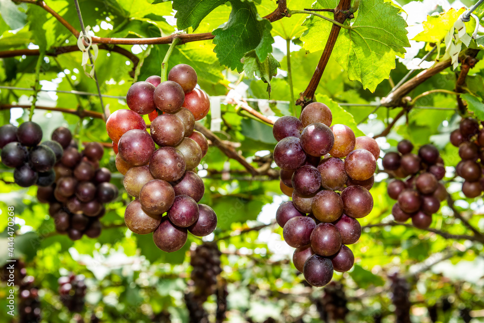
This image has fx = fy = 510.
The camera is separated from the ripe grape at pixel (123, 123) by 13.8 in.
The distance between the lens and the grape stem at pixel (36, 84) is 20.3 in.
